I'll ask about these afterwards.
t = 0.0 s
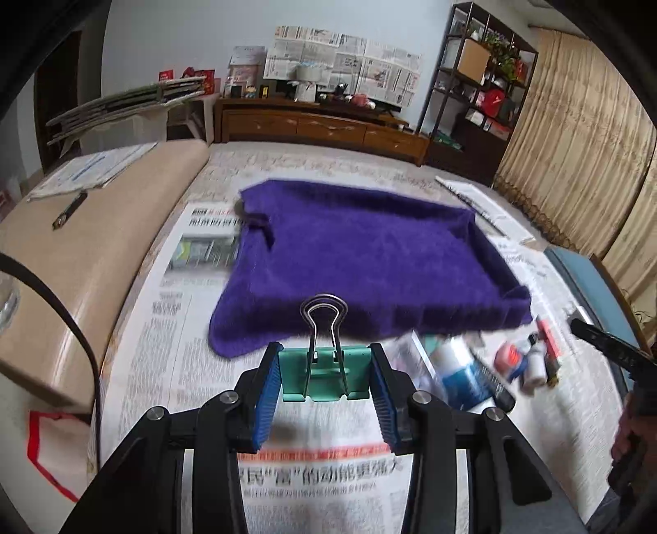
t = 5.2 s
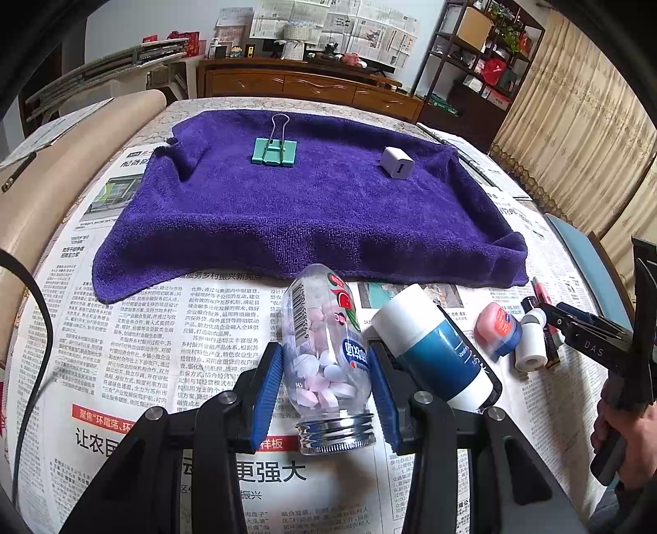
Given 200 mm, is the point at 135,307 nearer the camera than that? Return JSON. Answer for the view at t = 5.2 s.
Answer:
{"result": true}
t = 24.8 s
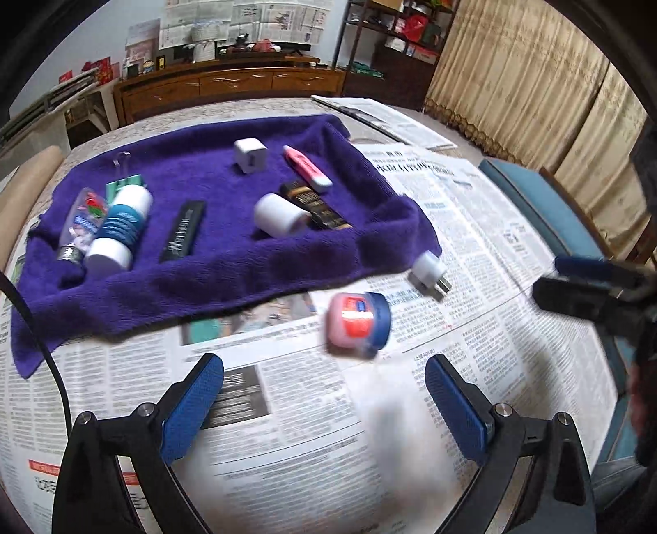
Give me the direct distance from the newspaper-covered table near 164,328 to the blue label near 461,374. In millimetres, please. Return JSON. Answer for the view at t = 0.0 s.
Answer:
{"result_mm": 244}
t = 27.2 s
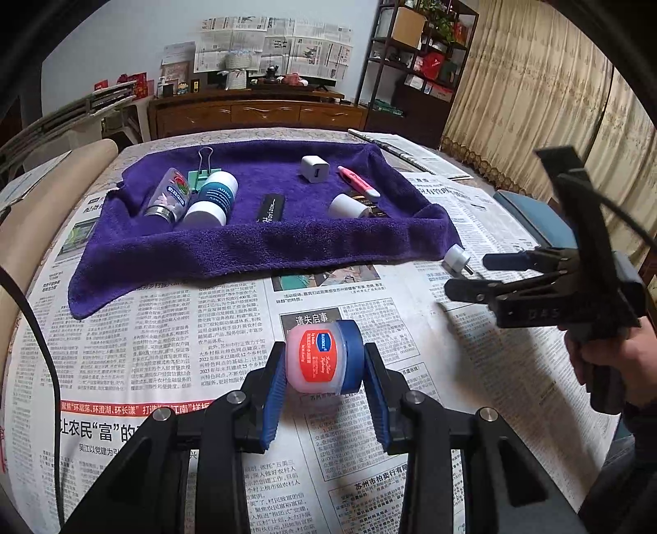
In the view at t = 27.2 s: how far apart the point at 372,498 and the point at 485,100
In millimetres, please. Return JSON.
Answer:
{"result_mm": 2962}
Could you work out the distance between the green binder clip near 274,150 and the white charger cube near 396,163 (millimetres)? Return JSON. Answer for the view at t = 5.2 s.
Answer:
{"result_mm": 128}
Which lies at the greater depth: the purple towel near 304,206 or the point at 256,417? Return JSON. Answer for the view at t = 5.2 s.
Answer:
{"result": "purple towel near 304,206"}
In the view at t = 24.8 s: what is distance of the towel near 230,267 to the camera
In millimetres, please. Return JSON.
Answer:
{"result_mm": 131}
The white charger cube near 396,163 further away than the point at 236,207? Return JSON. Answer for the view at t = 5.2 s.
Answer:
{"result": true}
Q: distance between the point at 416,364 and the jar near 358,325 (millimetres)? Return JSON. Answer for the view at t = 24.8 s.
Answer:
{"result_mm": 52}
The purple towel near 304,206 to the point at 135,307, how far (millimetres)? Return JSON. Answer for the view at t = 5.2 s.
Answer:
{"result_mm": 144}
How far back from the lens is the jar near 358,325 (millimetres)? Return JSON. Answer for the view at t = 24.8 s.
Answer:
{"result_mm": 139}
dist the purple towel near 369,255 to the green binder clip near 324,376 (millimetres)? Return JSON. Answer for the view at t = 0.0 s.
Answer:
{"result_mm": 201}
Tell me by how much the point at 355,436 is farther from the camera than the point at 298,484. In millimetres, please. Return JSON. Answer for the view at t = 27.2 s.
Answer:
{"result_mm": 23}
